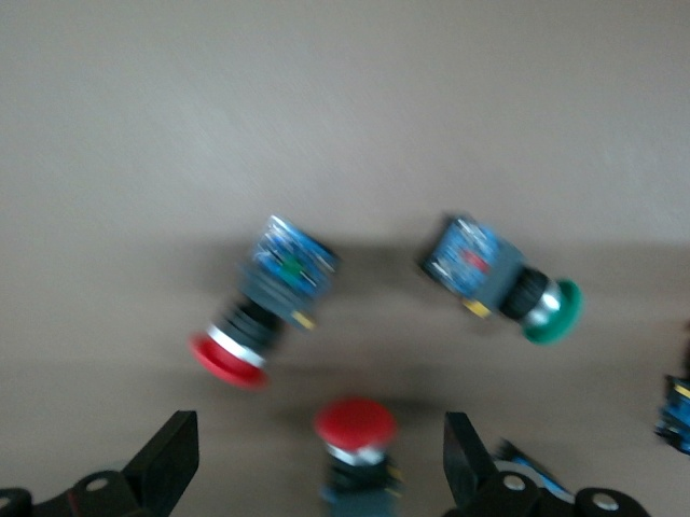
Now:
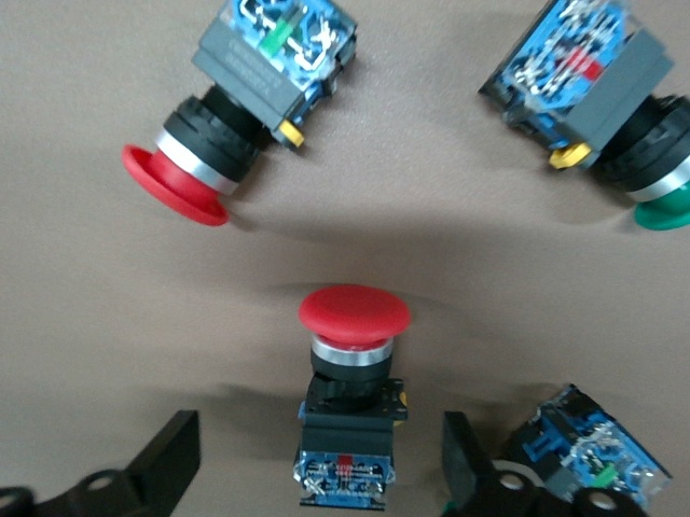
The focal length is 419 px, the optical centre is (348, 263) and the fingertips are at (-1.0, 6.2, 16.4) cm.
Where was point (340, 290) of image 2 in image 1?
[343, 407]
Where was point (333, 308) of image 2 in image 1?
[343, 421]
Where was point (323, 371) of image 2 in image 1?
[340, 467]
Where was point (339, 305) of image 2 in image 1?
[345, 418]
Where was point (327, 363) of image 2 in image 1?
[342, 462]
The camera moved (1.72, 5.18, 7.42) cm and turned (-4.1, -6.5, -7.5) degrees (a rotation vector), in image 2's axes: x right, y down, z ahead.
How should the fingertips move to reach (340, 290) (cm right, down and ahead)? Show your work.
Match in image 1: (343, 407)
Lens distortion: small
With the camera's turn undone = (343, 407) rotated by (4.1, 6.5, 7.5) degrees = (374, 376)
Shift in y = 376 − 290 = 86 px
Pixels from centre = 376 − 263 = 113 px
Depth = (focal length × move down − pixels from centre × move ahead) / shift = (419 × 5.18 − 113 × 7.42) / 86 = (2170.42 − 838.46) / 86 = 1331.96 / 86 = 15.5 cm
Right of the camera = (x − centre x) × depth / focal length = (340 − 348) × 15.5 / 419 = -0.3 cm
Down from the camera = (y − centre y) × depth / focal length = (290 − 263) × 15.5 / 419 = 1.0 cm
From the fingertips = (right, down, depth) − fingertips = (-0.3, 1.0, 15.5) − (-1.0, 6.2, 16.4) = (0.7, -5.2, -0.9) cm
Is that point where the fingertips would close? no
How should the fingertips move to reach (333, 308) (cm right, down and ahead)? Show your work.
Match in image 1: (343, 421)
Lens distortion: small
With the camera's turn undone = (343, 421) rotated by (4.1, 6.5, 7.5) degrees = (372, 389)
Shift in y = 389 − 308 = 81 px
Pixels from centre = 389 − 263 = 126 px
Depth = (focal length × move down − pixels from centre × move ahead) / shift = (419 × 5.18 − 126 × 7.42) / 81 = (2170.42 − 934.92) / 81 = 1235.5 / 81 = 15.3 cm
Right of the camera = (x − centre x) × depth / focal length = (333 − 348) × 15.3 / 419 = -0.5 cm
Down from the camera = (y − centre y) × depth / focal length = (308 − 263) × 15.3 / 419 = 1.6 cm
From the fingertips = (right, down, depth) − fingertips = (-0.5, 1.6, 15.3) − (-1.0, 6.2, 16.4) = (0.5, -4.6, -1.1) cm
Is that point where the fingertips would close? no
